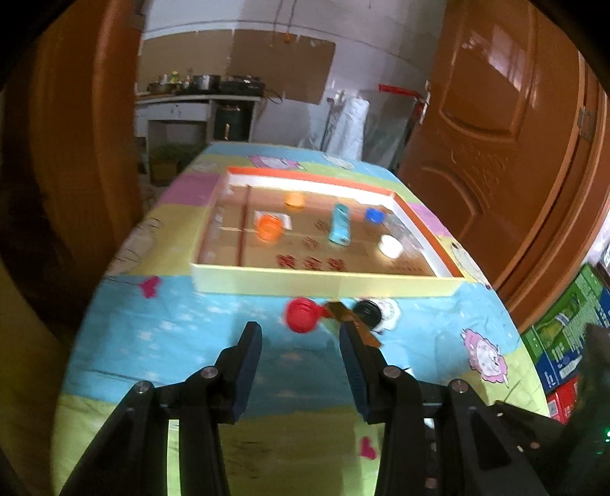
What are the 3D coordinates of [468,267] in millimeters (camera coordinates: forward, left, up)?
(327, -282, -1)

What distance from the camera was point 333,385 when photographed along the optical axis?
0.154 meters

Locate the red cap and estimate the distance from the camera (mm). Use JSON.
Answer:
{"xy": [302, 315], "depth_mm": 186}

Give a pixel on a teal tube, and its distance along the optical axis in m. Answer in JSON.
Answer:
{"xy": [339, 223], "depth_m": 0.285}

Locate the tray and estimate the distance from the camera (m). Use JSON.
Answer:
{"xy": [324, 282], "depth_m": 0.198}

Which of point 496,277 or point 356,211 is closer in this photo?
point 356,211

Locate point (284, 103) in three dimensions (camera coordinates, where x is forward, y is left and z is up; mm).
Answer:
(1643, 152, 1395)

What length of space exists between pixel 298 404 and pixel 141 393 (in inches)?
4.24

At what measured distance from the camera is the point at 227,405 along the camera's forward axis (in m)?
0.065

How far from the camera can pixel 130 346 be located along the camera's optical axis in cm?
13.3

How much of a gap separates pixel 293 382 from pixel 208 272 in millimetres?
103

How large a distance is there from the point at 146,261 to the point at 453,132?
1.020m

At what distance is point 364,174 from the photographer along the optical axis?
54.9 cm

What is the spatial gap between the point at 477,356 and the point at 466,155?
0.755 m

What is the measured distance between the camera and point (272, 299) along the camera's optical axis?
7.86 inches

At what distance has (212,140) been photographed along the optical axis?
1463mm

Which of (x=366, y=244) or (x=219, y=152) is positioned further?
(x=219, y=152)

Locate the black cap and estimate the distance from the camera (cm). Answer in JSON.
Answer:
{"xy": [368, 311], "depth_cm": 19.8}

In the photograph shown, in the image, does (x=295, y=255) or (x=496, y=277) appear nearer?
(x=295, y=255)

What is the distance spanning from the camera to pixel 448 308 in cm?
23.7

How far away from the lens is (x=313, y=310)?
7.50 inches
